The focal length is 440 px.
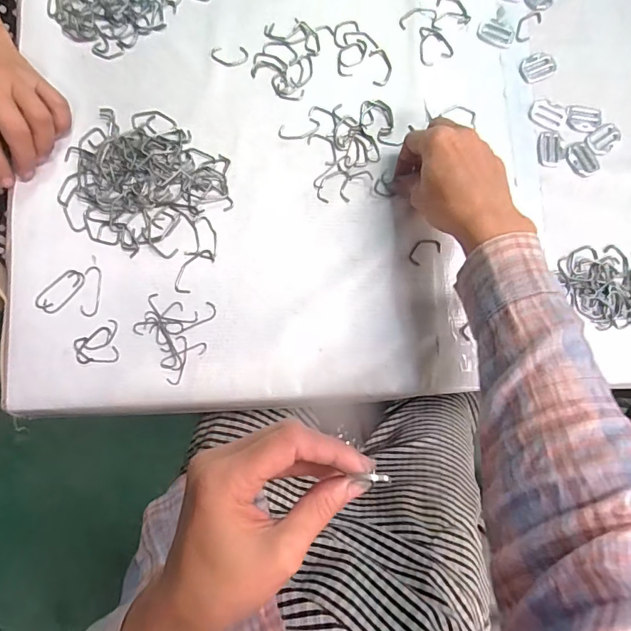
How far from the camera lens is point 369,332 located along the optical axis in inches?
15.03

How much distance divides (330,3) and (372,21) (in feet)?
0.143

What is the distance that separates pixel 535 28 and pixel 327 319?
34.9cm

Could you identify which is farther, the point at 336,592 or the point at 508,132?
the point at 508,132

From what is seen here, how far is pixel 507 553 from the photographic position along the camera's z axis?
25.4 centimetres

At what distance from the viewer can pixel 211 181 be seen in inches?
15.37

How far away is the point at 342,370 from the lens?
37.8 centimetres

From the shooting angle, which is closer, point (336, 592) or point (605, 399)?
point (605, 399)

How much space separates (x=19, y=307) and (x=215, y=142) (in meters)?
0.220

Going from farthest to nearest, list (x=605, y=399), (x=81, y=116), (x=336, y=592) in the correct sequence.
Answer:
(x=81, y=116) → (x=336, y=592) → (x=605, y=399)

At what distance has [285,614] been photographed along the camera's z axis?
1.037ft

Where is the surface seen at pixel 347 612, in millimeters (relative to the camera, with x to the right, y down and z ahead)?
(24, 227, 334)

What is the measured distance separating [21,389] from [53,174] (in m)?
0.187

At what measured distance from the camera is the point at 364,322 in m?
0.383

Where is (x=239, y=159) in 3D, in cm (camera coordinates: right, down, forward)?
(-6.9, -14.1, 39.6)

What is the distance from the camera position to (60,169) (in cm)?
38.4

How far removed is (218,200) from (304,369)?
16.8 cm

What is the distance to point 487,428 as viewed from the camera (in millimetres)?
282

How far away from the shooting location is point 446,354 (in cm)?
38.4

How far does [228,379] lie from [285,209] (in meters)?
0.158

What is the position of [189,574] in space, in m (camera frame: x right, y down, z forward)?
(-0.058, 0.119, 0.201)

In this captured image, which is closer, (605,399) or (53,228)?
(605,399)

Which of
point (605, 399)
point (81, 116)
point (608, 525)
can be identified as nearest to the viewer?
point (608, 525)
